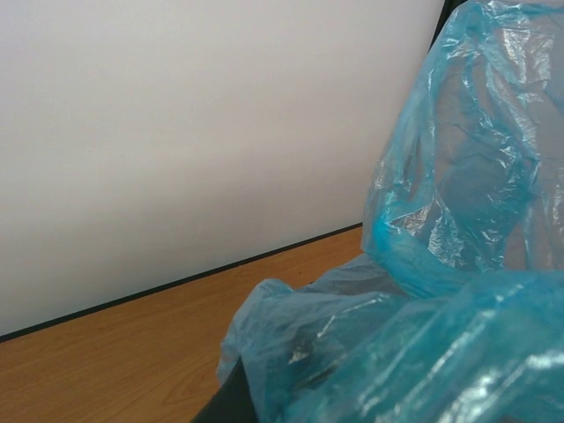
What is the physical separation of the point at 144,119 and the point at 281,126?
0.231 meters

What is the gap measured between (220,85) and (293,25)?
0.474 feet

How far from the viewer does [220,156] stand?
22.50 inches

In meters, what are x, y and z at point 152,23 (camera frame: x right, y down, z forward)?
(-0.157, -0.233, 0.421)

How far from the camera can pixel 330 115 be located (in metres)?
0.651

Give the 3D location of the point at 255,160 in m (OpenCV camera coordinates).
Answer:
(-0.042, -0.092, 0.613)

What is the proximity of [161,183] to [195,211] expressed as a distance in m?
0.084

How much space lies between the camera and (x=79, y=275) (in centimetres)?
54.6

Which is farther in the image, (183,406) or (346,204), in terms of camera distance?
(346,204)

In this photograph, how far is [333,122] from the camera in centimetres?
66.6

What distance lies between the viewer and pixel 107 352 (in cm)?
50.6

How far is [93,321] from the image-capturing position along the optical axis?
1.799 ft

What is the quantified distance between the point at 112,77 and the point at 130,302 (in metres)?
0.363

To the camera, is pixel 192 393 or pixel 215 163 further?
pixel 215 163

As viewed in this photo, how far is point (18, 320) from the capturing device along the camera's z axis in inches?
20.79

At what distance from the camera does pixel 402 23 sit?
0.629m

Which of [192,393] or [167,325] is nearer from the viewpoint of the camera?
[192,393]
